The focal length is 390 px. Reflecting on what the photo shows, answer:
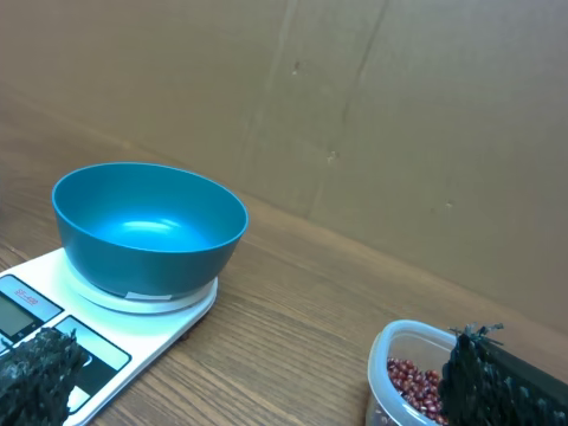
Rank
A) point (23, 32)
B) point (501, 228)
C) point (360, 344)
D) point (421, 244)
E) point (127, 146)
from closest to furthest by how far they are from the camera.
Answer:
point (360, 344)
point (501, 228)
point (421, 244)
point (127, 146)
point (23, 32)

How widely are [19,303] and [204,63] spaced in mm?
493

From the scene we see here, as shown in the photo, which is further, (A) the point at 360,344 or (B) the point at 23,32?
(B) the point at 23,32

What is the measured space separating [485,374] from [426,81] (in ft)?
1.746

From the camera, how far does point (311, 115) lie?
2.010 feet

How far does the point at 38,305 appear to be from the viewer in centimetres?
29.6

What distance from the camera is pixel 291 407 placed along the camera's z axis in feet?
1.018

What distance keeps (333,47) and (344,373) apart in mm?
450

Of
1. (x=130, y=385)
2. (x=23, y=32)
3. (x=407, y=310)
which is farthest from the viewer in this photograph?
(x=23, y=32)

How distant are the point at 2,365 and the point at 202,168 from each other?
0.658 meters

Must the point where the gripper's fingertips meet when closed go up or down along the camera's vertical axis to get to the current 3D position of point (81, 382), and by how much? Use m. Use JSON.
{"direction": "down", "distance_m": 0.081}

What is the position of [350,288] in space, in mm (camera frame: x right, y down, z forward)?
(86, 97, 500)

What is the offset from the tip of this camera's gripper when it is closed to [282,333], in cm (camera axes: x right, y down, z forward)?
(0.3, 8.6, 29.1)

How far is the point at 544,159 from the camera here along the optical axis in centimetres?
51.8

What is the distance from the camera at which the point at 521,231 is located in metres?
0.552

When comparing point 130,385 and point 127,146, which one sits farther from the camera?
point 127,146

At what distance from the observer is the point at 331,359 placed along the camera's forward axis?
37.4 cm

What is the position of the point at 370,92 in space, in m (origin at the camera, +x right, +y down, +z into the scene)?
(0.128, -0.177, 0.572)

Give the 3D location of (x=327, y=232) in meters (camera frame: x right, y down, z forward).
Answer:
(0.070, 0.032, 0.636)

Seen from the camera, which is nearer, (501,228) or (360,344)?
(360,344)

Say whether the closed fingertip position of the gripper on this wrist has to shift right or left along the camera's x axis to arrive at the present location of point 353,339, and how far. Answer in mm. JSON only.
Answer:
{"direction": "right", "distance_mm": 78}

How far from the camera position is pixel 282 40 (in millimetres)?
597

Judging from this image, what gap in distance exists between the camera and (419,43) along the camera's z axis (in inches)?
20.97

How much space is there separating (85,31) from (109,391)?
28.21 inches

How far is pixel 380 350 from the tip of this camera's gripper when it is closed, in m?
0.223

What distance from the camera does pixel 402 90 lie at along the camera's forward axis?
0.556m

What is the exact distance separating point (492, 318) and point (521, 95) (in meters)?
0.301
